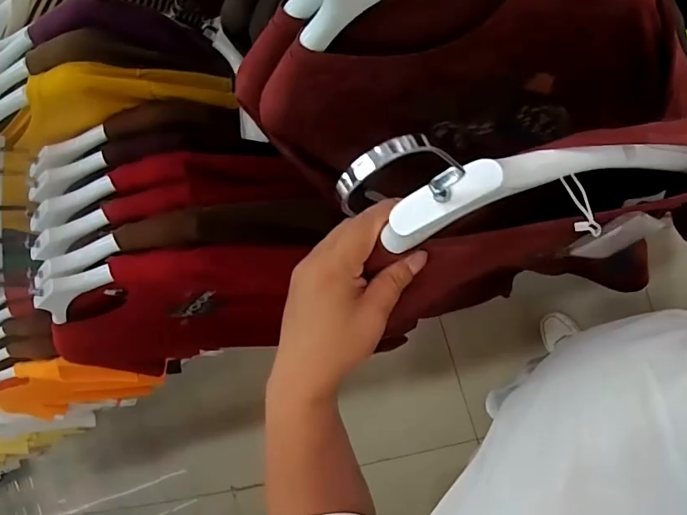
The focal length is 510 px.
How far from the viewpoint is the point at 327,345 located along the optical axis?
0.325 metres

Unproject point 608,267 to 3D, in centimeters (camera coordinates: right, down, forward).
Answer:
(38.2, 0.5, 67.1)

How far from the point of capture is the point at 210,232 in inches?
22.96

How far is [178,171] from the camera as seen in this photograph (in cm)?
60.6

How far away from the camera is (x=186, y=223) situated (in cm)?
58.1

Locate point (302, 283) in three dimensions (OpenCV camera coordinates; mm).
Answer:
(-28, 16, 343)

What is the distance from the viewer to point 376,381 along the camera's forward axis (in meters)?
1.516

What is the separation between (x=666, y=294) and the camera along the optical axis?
1.092m

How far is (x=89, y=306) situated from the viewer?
2.286 ft

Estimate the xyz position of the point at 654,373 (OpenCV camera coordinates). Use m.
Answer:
(0.189, 0.067, 0.264)

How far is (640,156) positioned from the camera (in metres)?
0.295

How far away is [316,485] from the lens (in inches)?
13.51
